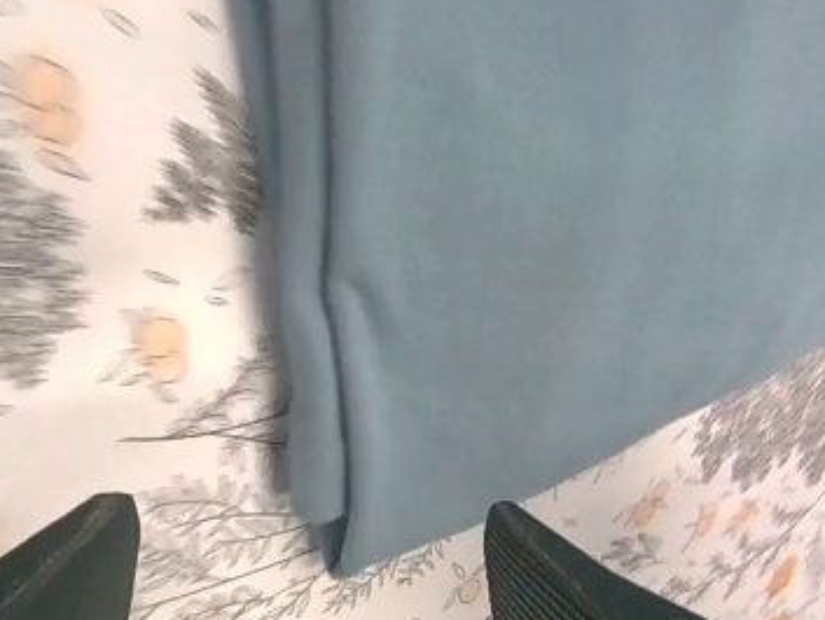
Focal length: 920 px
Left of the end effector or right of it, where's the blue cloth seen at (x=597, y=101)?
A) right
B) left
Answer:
A
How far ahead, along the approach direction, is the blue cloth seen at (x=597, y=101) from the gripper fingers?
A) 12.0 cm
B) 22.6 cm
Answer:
A
